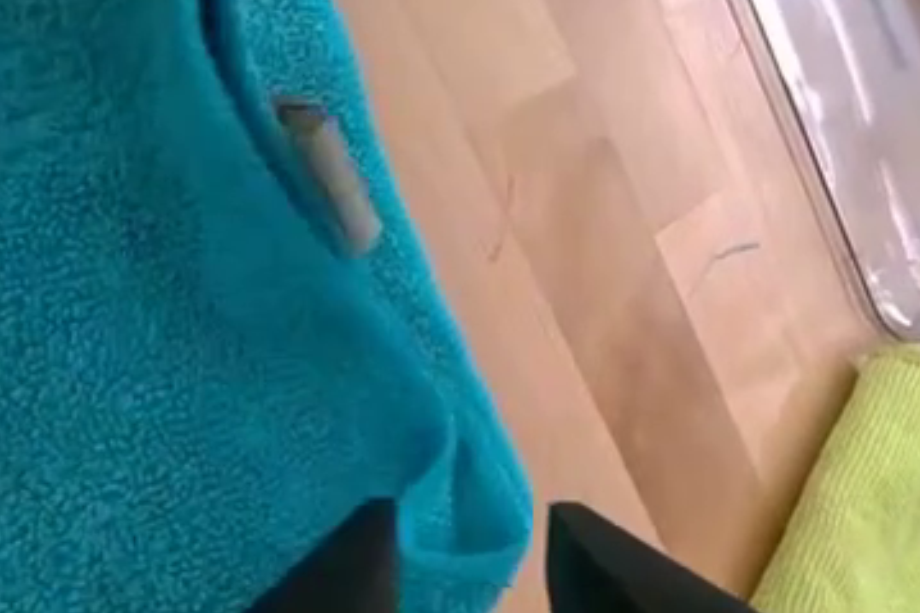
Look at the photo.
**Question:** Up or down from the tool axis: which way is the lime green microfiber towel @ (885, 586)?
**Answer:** Down.

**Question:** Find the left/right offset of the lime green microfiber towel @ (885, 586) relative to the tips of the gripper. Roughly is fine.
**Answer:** 13 centimeters right.

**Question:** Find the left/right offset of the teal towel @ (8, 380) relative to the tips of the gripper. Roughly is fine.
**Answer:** 7 centimeters left.

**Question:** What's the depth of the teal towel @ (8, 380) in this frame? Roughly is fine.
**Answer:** 12 centimeters.

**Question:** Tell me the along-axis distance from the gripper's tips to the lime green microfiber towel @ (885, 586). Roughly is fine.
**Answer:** 11 centimeters.

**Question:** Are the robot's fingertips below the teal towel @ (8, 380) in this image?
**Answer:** Yes.

